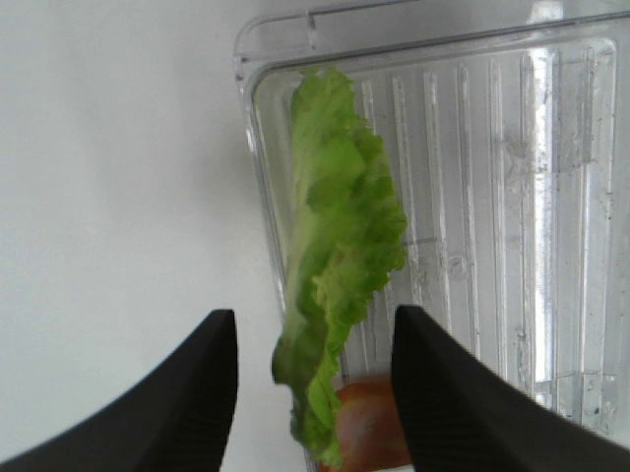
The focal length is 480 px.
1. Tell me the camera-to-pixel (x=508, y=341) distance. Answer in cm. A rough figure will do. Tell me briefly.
Close to 20 cm.
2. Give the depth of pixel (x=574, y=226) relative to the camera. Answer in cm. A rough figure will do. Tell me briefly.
I'd say 19 cm.
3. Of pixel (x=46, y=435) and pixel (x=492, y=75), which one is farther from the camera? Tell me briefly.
Pixel (x=46, y=435) is more distant.
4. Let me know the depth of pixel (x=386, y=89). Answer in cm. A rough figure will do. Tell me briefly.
It's roughly 17 cm from the lens.
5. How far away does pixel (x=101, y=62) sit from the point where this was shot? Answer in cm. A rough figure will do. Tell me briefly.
16 cm, roughly.
